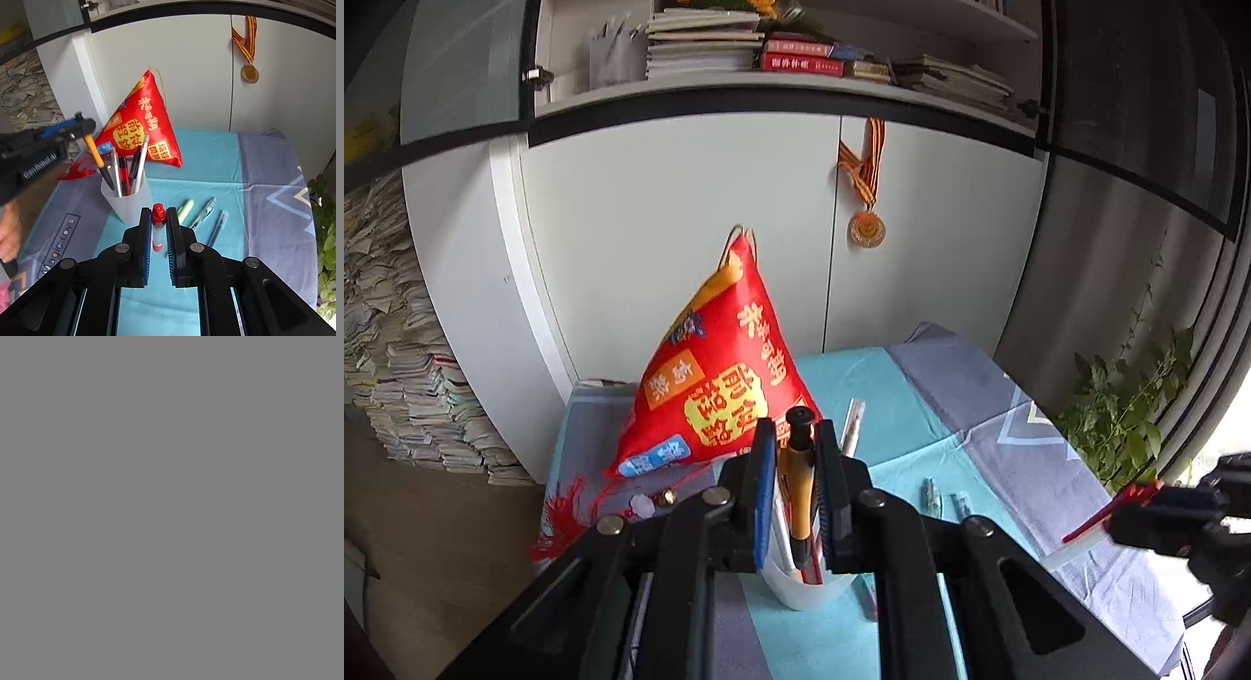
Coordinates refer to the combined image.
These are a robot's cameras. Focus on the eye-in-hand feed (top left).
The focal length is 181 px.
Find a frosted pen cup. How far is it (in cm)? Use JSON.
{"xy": [127, 203], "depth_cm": 25.7}
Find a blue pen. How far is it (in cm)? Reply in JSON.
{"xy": [218, 227], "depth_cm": 28.3}
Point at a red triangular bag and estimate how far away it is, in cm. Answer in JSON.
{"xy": [148, 126], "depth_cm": 34.6}
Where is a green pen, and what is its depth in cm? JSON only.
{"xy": [205, 210], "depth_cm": 30.6}
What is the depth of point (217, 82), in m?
0.548
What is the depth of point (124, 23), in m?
0.483
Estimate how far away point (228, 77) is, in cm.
52.2
